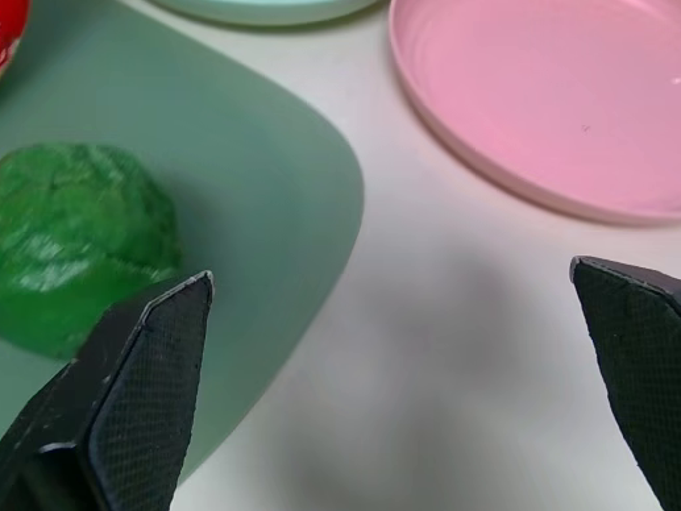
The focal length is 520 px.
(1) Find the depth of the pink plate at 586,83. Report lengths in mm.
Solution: Close to 271 millimetres.
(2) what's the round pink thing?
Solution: a plate with a raised rim
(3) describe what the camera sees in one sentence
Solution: Two dark gripper fingers are over a white surface, with a lumpy green object on a green mat at left, a pink plate at upper right, and parts of a red item and a pale teal item at the top edge.
